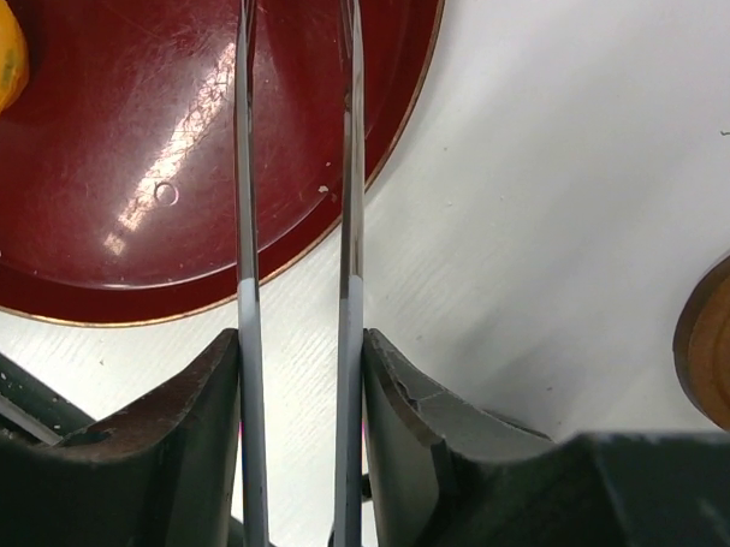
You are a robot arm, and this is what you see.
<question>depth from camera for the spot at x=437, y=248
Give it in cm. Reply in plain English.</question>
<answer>25.0 centimeters.</answer>
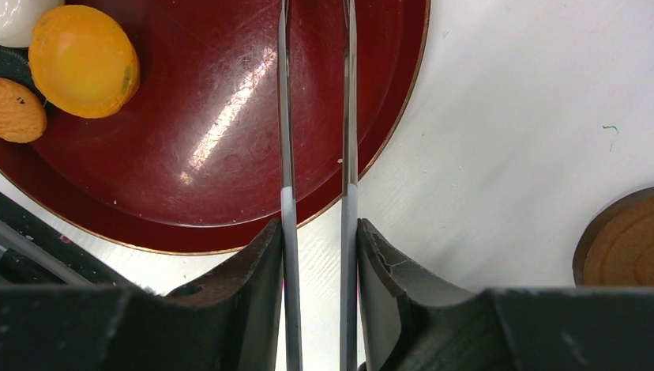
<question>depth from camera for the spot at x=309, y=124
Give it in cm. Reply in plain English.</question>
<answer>22.6 centimeters.</answer>
